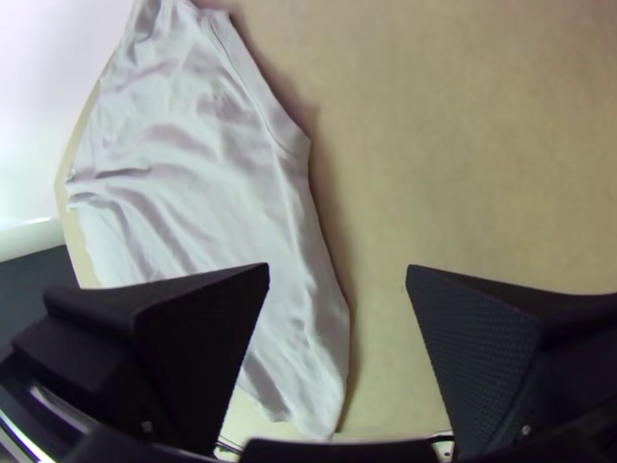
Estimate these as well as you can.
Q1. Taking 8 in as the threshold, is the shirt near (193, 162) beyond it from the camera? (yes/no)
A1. Yes.

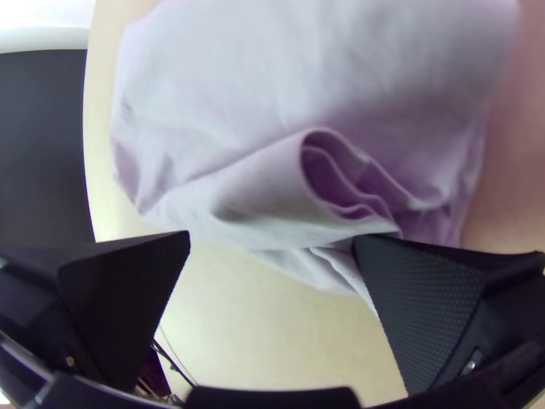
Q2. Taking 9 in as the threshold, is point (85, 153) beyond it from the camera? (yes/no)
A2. Yes.

